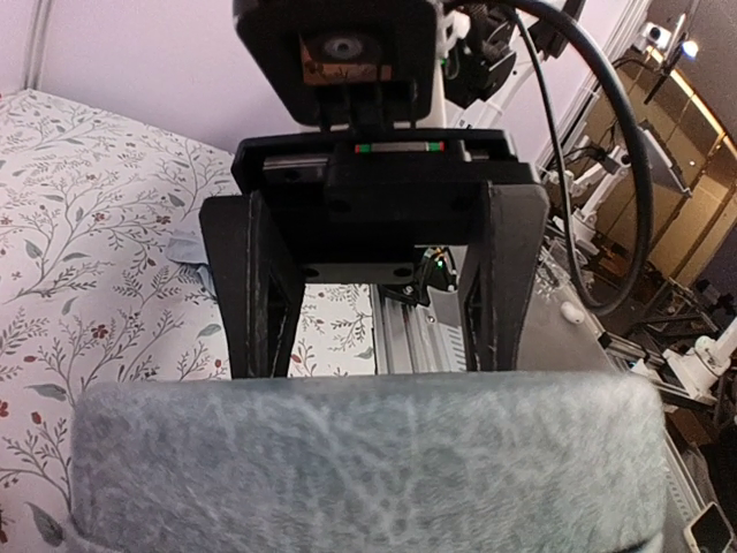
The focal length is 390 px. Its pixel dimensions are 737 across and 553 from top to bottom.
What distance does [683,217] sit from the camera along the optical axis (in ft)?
11.664

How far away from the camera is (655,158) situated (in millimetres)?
580

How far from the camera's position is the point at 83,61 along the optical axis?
53.8 centimetres

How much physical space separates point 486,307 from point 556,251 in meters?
0.763

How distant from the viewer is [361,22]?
0.061 meters

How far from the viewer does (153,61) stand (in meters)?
0.558

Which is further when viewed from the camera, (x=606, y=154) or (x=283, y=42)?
(x=606, y=154)

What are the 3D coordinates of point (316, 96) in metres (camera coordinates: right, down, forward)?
(-0.012, -0.042, 0.088)

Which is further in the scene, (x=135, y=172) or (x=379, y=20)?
(x=135, y=172)

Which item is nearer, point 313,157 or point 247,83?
point 313,157

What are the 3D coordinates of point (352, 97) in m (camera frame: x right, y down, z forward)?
(-0.003, -0.043, 0.091)

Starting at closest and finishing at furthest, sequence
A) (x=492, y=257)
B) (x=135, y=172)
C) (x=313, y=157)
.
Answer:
(x=492, y=257) < (x=313, y=157) < (x=135, y=172)

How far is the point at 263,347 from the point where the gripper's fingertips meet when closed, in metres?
0.048

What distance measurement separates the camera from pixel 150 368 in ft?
0.839

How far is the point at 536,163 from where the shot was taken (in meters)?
0.697

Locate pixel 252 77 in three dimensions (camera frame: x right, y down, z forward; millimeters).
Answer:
(-190, -327, 593)

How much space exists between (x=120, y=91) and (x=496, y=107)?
64.3cm

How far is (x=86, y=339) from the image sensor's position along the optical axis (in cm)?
24.4

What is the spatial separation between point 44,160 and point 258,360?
491 mm

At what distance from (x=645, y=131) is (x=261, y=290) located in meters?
0.728

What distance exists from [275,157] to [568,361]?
57.9cm

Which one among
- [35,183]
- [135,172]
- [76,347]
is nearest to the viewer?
[76,347]

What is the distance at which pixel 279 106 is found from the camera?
2.042 feet

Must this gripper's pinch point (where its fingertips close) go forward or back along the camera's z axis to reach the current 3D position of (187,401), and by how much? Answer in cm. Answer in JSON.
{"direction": "back", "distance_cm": 4.3}

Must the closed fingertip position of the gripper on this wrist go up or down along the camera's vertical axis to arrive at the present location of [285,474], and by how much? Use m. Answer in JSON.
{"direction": "up", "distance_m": 0.026}

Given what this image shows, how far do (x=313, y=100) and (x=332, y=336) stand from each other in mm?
306

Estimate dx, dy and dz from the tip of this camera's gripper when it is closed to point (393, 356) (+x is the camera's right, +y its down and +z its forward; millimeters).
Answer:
(28, 35, 298)
